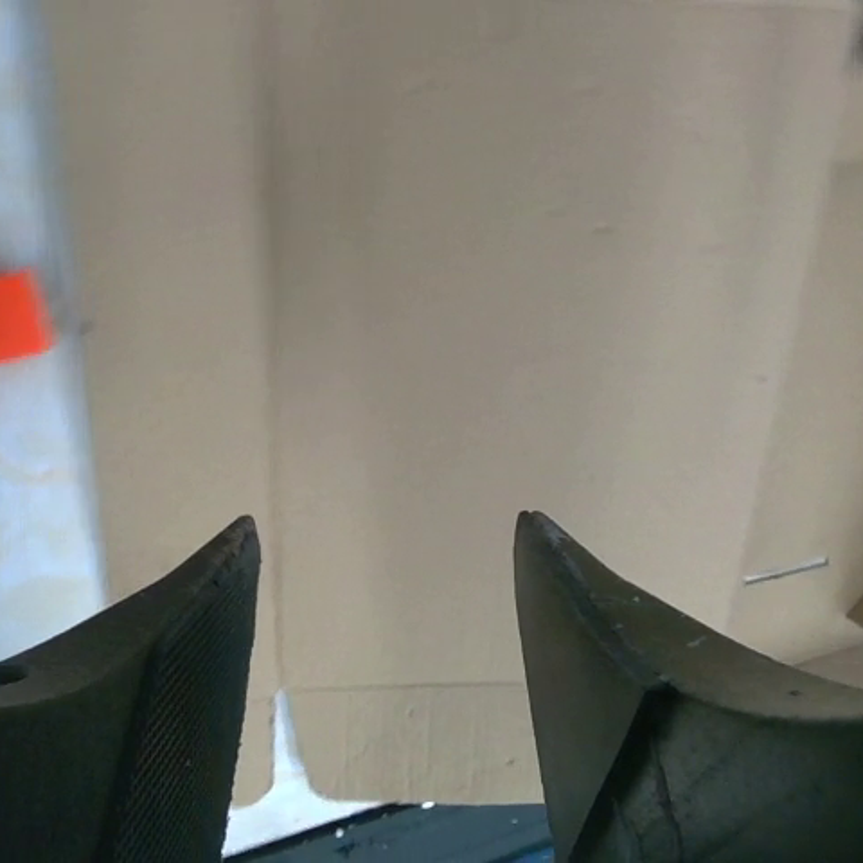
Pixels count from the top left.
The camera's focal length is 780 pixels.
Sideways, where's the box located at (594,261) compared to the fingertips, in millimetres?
From here, 66 mm right.
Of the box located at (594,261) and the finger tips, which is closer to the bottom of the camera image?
The finger tips are nearer the bottom of the camera image than the box located at (594,261).
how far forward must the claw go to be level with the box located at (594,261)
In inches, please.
4.9 in ahead.
